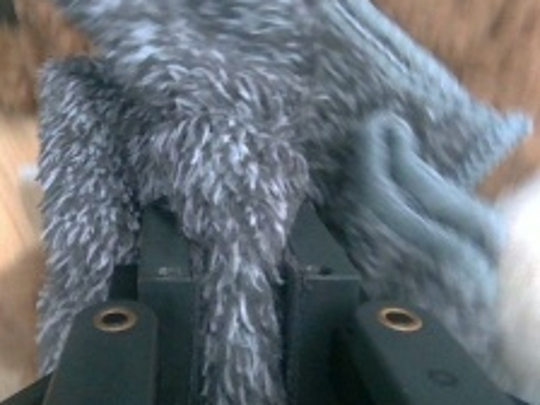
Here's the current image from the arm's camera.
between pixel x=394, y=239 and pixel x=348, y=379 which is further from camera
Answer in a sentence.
Pixel x=394, y=239 is further away.

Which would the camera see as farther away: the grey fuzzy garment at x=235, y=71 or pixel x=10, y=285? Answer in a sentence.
The more distant is pixel x=10, y=285.

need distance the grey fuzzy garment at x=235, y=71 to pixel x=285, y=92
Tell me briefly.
Around 0.010m, point to point.

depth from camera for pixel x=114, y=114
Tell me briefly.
0.100m or so.

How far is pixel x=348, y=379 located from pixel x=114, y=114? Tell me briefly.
Straight line: 0.064m.

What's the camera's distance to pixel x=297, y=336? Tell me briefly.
Estimated at 0.080m.

